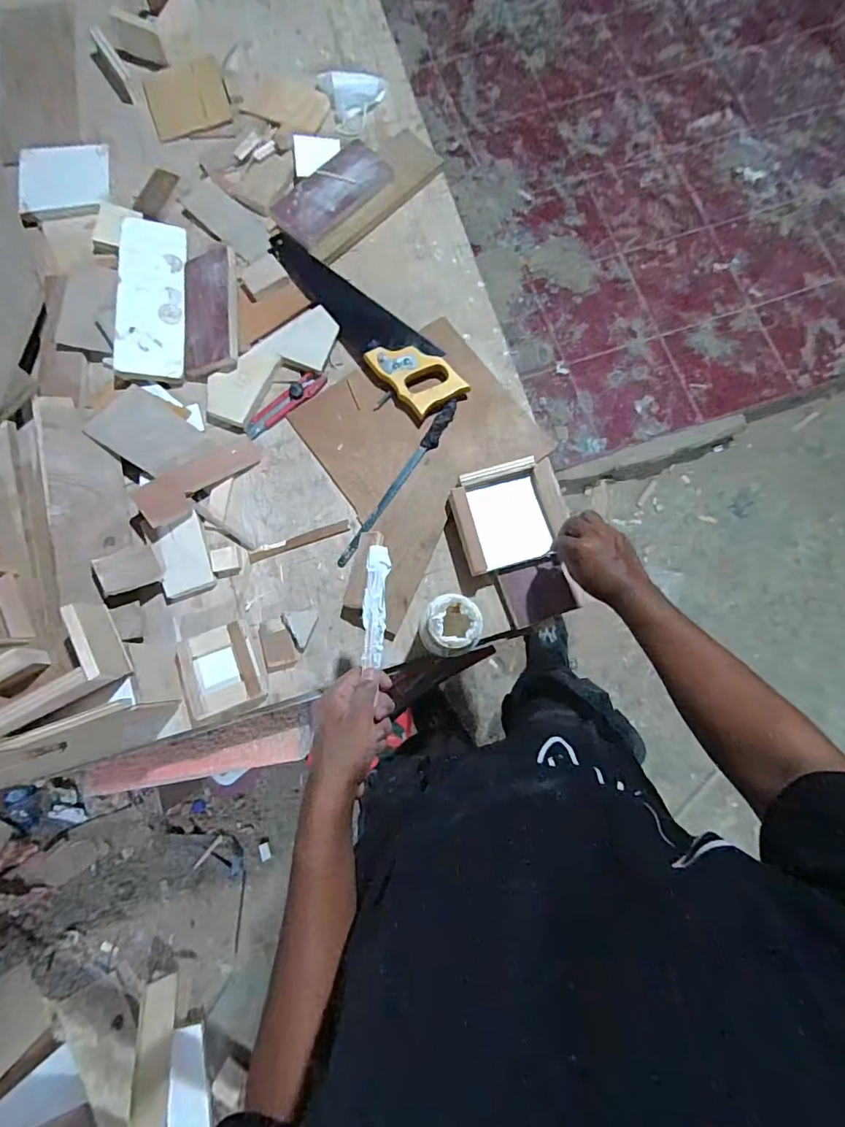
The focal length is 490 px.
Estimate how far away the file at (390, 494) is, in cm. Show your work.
Endpoints: (456, 401), (343, 567)
Physical size ≈ 31.1 cm
Apparent size = √((456 - 343)² + (567 - 401)²) = 201 px
Depth = focal length × physical size / apparent size = 490 × 31.1 / 201 = 75.8 cm
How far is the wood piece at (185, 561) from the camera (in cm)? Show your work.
Endpoints: (174, 525), (193, 596)
Physical size ≈ 10.8 cm
Apparent size = √((193 - 174)² + (596 - 525)²) = 73 px
Depth = focal length × physical size / apparent size = 490 × 10.8 / 73 = 72.5 cm
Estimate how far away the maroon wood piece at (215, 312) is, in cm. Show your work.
Endpoints: (212, 246), (212, 374)
Physical size ≈ 20.2 cm
Apparent size = 374 - 246 = 128 px
Depth = focal length × physical size / apparent size = 490 × 20.2 / 128 = 77.3 cm
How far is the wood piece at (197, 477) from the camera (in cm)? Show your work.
Endpoints: (141, 515), (255, 443)
Physical size ≈ 19.9 cm
Apparent size = √((255 - 141)² + (515 - 443)²) = 135 px
Depth = focal length × physical size / apparent size = 490 × 19.9 / 135 = 72.2 cm
